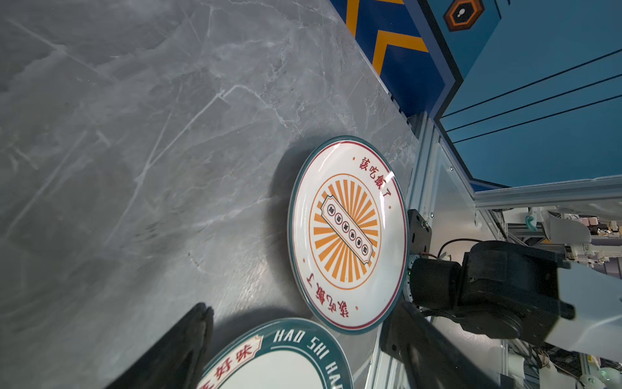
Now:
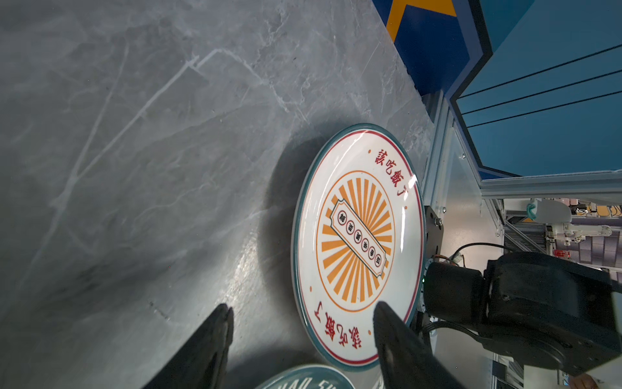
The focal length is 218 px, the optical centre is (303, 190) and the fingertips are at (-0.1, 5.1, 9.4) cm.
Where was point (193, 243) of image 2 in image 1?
[217, 215]
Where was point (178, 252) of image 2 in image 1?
[208, 220]
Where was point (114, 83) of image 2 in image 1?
[172, 108]
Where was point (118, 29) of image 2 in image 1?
[176, 75]
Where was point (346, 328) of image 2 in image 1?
[335, 300]
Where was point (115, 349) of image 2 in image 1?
[165, 281]
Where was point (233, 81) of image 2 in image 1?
[247, 106]
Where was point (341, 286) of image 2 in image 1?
[331, 266]
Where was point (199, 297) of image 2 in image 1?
[220, 255]
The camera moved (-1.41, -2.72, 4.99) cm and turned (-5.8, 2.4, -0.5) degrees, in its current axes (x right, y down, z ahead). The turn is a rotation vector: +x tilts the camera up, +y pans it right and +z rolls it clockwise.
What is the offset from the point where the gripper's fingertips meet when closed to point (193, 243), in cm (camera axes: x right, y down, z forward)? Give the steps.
Same point in image 1: (217, 215)
Lens distortion: small
With the camera's turn undone = (217, 215) rotated by (5.8, -2.4, 0.5) degrees = (207, 192)
Parallax in y = 192 − 243 = -51 px
Pixels from centre = 192 − 190 = 2 px
Depth = (focal length × move down − pixels from centre × move ahead) ÷ parallax = (218 × (-2.72) − 2 × 4.99) ÷ (-51) = (-592.96 − 9.98) ÷ (-51) = -602.94 ÷ (-51) = 11.8 cm
Right of the camera ≈ -5.9 cm
Down from the camera ≈ 2.7 cm
From the fingertips = (right, down, depth) − fingertips = (-5.9, 2.7, 11.8) − (-0.1, 5.1, 9.4) = (-5.8, -2.4, 2.4) cm
If I closed now, would that point be between the fingertips? no
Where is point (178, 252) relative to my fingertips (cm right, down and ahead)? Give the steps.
Same point in image 1: (208, 220)
Lens distortion: small
With the camera's turn undone = (208, 220) rotated by (5.8, -2.4, 0.5) degrees = (198, 197)
Parallax in y = 197 − 252 = -55 px
Pixels from centre = 197 − 190 = 7 px
Depth = (focal length × move down − pixels from centre × move ahead) ÷ parallax = (218 × (-2.72) − 7 × 4.99) ÷ (-55) = (-592.96 − 34.93) ÷ (-55) = -627.89 ÷ (-55) = 11.4 cm
Right of the camera ≈ -6.5 cm
Down from the camera ≈ 3.0 cm
From the fingertips = (right, down, depth) − fingertips = (-6.5, 3.0, 11.4) − (-0.1, 5.1, 9.4) = (-6.4, -2.1, 2.0) cm
If I closed now, would that point be between the fingertips? no
